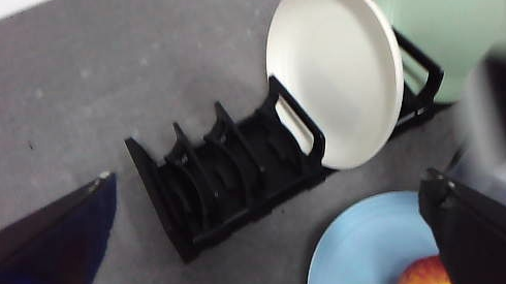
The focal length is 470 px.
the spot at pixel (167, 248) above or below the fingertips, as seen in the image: Below.
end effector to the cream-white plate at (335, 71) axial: 14 inches.
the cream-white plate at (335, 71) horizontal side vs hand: Right.
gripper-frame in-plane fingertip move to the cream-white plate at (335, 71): 3 inches to the right / 3 inches down.
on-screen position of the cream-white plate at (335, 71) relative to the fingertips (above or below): Above.
